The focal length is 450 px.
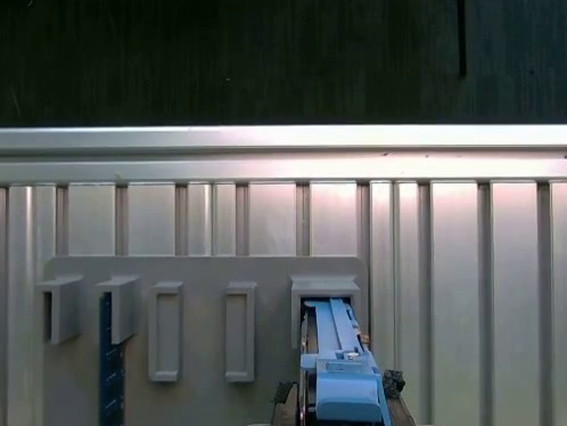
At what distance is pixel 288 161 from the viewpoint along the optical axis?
0.961ft

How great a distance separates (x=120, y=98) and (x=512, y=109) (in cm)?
99.1

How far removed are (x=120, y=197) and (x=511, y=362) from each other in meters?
0.278

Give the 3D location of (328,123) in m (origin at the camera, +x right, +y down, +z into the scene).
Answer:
(0.113, -0.223, 1.119)

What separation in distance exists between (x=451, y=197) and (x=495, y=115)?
0.937 metres

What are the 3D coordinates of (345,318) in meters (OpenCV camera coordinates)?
(0.028, 0.048, 0.204)

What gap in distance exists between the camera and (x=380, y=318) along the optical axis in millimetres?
289

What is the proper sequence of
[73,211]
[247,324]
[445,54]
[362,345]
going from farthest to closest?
[445,54], [73,211], [247,324], [362,345]

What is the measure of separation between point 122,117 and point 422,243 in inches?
40.85

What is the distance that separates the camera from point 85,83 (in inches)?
46.03

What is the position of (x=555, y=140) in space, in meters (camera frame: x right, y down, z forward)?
(0.178, -0.047, 0.283)

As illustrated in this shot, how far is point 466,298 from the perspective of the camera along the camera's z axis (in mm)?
287

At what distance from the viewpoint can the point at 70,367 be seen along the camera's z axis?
11.54 inches

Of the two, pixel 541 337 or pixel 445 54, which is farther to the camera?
pixel 445 54

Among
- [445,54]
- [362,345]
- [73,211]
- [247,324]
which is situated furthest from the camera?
[445,54]

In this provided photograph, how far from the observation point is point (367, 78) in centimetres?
111.1

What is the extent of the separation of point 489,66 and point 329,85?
1.326ft

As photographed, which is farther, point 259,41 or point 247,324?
point 259,41

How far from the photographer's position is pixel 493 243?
286mm

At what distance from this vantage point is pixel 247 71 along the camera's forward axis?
1.135 metres

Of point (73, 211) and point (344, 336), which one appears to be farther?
point (73, 211)

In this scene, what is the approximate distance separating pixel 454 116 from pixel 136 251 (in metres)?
0.992

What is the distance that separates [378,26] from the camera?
1.110m
